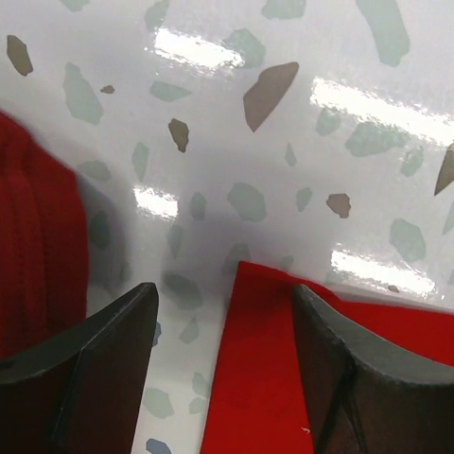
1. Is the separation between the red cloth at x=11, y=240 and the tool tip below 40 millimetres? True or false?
false
